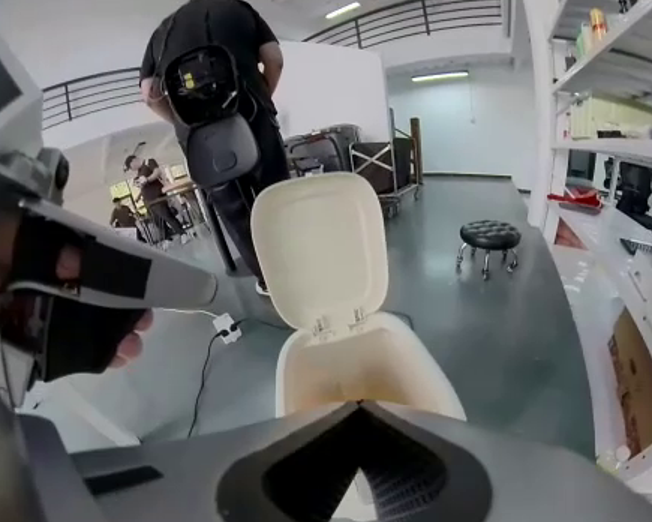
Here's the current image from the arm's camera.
Q1. Quick sanity check: the surface at (323,231) more than 0.2 meters out from the camera? (yes/no)
A1. Yes.

Q2. How far from the camera would you say the surface at (454,123) is, in m? Leave out the unit.
A2. 4.008

Q3. Point to the stool, then give the depth in m.
A3. (487,234), 0.975 meters

